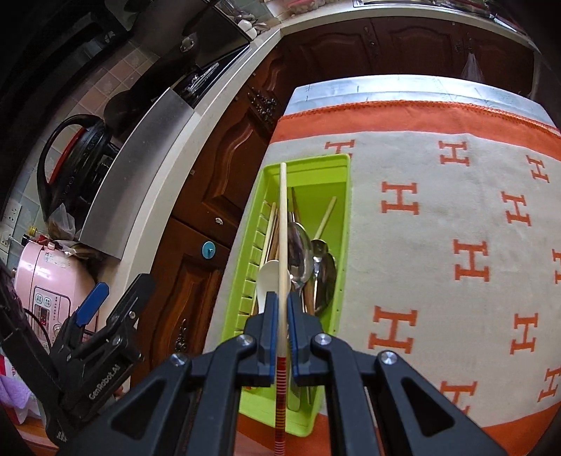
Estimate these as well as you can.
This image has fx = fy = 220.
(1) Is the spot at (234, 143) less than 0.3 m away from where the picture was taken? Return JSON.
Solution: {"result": false}
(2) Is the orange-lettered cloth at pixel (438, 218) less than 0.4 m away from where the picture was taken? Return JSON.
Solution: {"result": true}
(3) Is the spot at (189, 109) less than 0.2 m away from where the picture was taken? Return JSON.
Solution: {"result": false}
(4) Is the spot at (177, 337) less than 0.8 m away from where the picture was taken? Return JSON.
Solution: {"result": true}
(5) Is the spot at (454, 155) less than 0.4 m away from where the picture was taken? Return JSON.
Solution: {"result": true}
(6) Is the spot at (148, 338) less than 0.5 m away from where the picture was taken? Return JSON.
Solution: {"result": true}
